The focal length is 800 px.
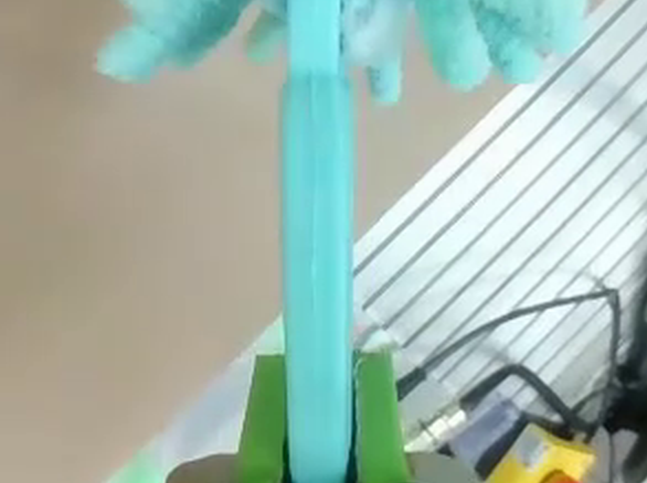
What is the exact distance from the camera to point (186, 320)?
33.5cm

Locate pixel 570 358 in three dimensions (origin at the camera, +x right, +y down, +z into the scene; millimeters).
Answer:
(227, 109, 709)

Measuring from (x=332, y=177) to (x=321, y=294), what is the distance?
1.6 cm

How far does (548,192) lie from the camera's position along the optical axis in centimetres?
60.4

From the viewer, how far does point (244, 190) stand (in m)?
0.32

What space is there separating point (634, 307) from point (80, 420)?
1.823 feet

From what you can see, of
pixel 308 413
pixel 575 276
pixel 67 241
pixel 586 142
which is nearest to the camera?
pixel 308 413

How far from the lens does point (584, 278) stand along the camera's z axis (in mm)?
671

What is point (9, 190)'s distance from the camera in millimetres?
274

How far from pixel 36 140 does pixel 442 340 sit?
41.9cm

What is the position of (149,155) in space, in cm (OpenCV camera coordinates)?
(-6.5, -3.2, 29.2)

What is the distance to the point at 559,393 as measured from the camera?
725mm

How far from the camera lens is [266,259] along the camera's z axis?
33.7cm

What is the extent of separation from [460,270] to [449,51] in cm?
49.0

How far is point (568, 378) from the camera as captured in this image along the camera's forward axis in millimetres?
724

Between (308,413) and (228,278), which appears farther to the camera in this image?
(228,278)

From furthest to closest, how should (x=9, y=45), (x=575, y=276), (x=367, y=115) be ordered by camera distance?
(x=575, y=276) → (x=367, y=115) → (x=9, y=45)

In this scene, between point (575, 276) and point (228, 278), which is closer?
point (228, 278)

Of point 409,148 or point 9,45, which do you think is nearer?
point 9,45

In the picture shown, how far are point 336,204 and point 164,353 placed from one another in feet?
0.81

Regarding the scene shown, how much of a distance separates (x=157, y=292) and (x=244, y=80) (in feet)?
0.31

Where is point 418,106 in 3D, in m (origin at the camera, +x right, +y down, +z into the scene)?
(0.040, -0.057, 0.334)

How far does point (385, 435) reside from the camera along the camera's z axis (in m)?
0.12
